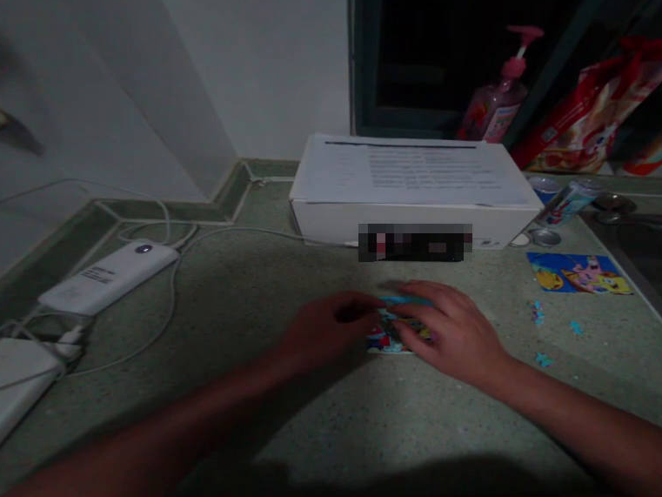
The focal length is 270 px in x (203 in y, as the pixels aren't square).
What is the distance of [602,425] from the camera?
0.180 m

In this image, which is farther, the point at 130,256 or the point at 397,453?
the point at 130,256

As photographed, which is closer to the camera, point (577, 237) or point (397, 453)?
point (397, 453)

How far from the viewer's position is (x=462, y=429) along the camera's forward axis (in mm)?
246

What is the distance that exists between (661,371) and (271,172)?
29.97 inches

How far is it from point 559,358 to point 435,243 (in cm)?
26.0

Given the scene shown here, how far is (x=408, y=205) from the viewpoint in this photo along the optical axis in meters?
0.354

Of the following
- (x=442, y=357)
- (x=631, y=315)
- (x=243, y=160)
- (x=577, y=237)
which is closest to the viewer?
(x=442, y=357)

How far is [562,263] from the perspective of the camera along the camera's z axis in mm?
394

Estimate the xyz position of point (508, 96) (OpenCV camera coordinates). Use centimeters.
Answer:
(29.8, -33.7, 43.2)

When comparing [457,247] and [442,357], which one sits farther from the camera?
[457,247]

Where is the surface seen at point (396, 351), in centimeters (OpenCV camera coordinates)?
(8.2, 17.1, 31.5)

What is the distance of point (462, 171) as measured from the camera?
15.63 inches

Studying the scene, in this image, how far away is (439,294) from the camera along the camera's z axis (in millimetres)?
257

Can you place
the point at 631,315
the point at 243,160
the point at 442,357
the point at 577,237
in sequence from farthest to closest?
the point at 243,160 > the point at 577,237 > the point at 631,315 > the point at 442,357

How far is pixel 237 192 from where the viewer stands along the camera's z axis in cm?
56.2

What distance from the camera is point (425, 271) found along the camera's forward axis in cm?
40.7

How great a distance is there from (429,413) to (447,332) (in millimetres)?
139

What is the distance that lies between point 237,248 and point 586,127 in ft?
2.171

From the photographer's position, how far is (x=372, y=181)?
15.29 inches

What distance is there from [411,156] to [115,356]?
1.750 feet

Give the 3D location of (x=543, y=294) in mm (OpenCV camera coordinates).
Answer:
(327, 92, 353)

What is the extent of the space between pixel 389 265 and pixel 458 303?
179 millimetres
